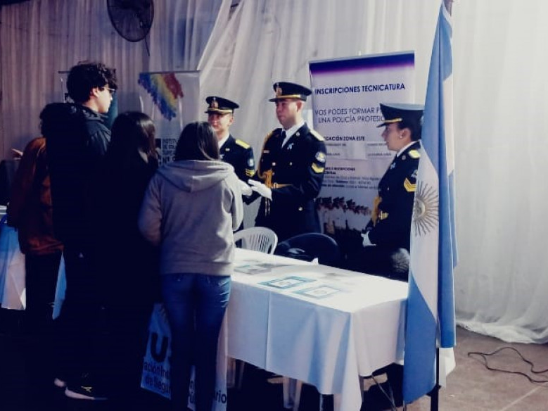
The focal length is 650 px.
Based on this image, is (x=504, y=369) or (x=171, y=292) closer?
(x=171, y=292)

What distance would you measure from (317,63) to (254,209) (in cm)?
167

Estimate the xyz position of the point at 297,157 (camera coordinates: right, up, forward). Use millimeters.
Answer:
(137, 282, 3831)

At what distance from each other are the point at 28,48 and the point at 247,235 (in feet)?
16.7

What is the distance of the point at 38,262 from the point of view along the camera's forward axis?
315cm

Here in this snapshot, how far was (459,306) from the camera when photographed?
14.6ft

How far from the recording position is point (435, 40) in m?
2.34

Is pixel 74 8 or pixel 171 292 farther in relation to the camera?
pixel 74 8

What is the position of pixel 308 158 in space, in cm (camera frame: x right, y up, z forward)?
(20, 27, 379)

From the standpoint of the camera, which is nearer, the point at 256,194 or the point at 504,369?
the point at 504,369

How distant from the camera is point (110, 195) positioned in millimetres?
2376

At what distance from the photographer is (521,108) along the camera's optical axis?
413cm

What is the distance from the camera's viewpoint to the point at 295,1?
4977 millimetres

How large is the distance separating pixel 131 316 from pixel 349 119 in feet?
7.41

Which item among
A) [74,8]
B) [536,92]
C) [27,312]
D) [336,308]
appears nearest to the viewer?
[336,308]

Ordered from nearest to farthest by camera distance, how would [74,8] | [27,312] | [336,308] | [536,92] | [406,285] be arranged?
[336,308], [406,285], [27,312], [536,92], [74,8]

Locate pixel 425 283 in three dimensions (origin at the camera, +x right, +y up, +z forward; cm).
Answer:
(52, -27, 231)

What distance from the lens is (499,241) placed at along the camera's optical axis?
4281mm

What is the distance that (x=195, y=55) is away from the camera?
18.4 ft

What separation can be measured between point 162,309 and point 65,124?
0.86 metres

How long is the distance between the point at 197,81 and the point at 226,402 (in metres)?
2.91

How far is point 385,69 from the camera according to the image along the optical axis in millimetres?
3984

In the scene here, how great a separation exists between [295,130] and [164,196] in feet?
5.70
